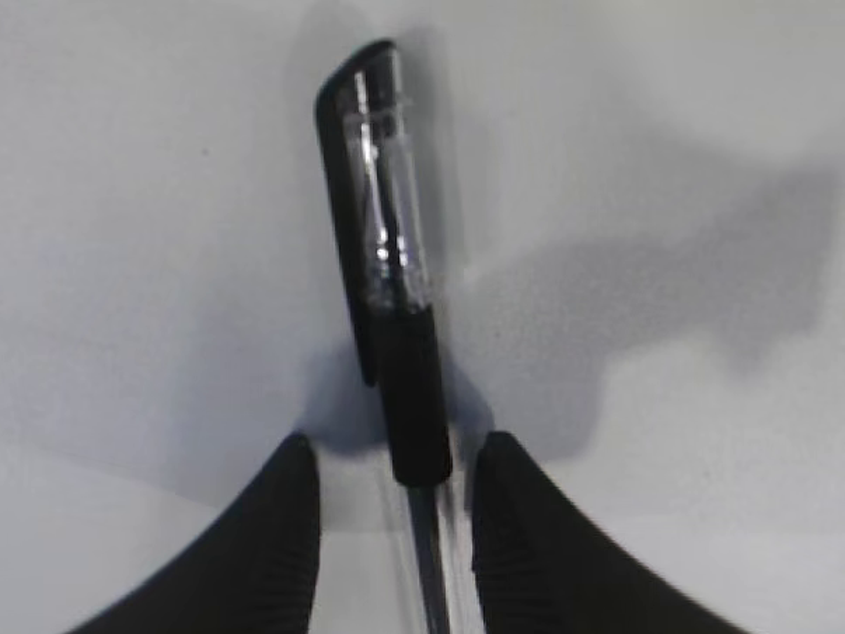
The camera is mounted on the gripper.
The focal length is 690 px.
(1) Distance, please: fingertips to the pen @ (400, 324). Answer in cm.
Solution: 2.9
